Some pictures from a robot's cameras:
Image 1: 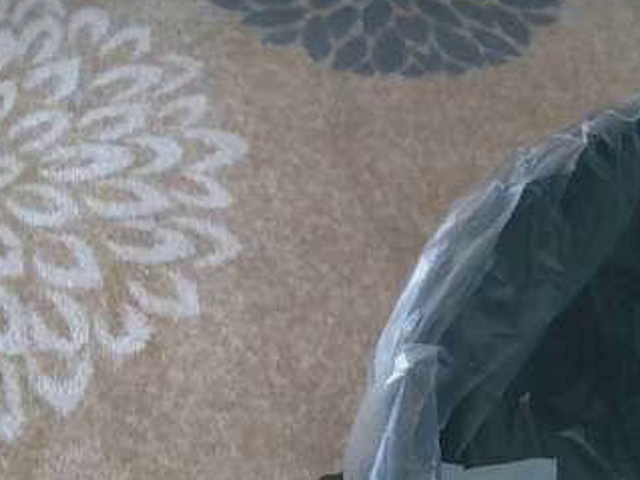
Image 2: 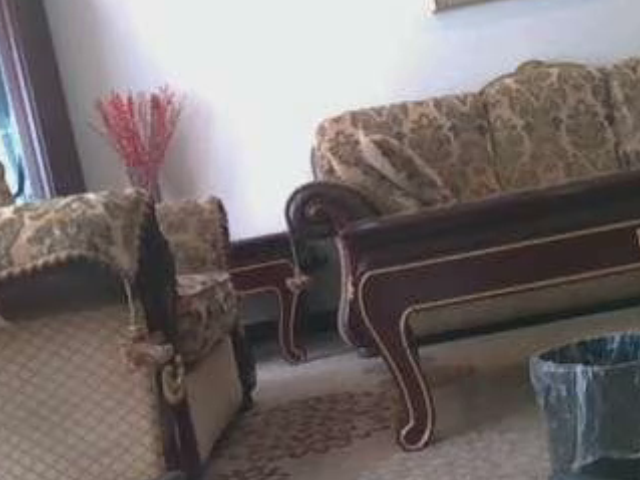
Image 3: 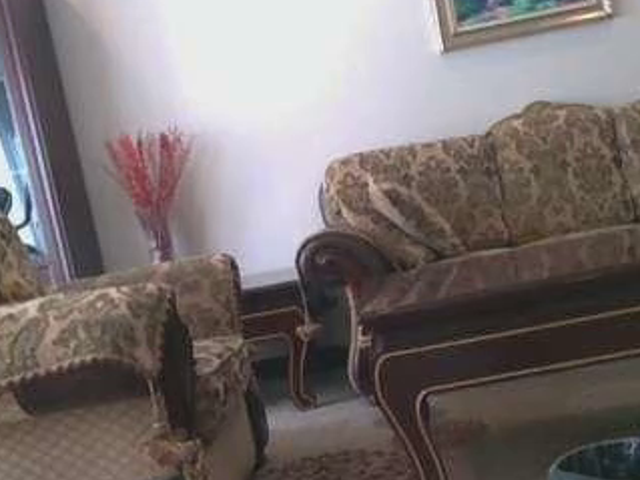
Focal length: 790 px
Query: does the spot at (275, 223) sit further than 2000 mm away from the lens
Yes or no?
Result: Yes.
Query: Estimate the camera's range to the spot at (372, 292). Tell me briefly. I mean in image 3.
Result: Somewhere near 2668 mm.
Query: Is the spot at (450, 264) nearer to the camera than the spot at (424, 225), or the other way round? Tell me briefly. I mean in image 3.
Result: The nearer one is the spot at (450, 264).
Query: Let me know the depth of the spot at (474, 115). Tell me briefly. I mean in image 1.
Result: The depth is 678 mm.
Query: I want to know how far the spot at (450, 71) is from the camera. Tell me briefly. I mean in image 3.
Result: Around 3721 mm.
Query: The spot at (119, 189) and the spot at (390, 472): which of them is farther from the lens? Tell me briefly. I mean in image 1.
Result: The spot at (119, 189) is further away.
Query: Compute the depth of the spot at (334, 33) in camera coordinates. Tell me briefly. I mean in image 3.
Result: Looks like 3749 mm.
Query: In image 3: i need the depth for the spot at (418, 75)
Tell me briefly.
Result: It's roughly 3731 mm from the lens.
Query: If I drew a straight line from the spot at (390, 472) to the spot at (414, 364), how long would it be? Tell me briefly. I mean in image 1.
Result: My estimate is 22 mm.
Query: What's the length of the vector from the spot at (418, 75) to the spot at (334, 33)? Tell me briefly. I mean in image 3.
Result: roughly 436 mm
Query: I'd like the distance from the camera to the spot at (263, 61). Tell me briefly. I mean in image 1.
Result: About 692 mm from the camera.
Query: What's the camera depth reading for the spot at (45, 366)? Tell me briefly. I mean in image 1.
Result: It's 497 mm away.
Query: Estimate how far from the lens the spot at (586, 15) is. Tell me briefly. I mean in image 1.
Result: Around 779 mm.
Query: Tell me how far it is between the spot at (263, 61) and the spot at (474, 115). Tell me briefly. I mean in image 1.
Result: Around 185 mm, point to point.
